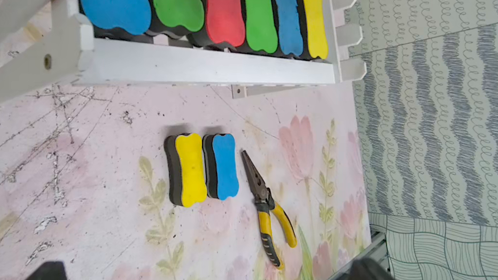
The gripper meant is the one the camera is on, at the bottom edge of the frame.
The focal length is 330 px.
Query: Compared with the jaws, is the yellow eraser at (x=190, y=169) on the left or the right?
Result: left
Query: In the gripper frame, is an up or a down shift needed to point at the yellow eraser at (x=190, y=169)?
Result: down
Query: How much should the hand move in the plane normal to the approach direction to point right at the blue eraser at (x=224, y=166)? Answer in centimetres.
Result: right 1.9, down 15.8
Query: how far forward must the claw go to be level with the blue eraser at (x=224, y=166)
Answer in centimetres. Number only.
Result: 24.7
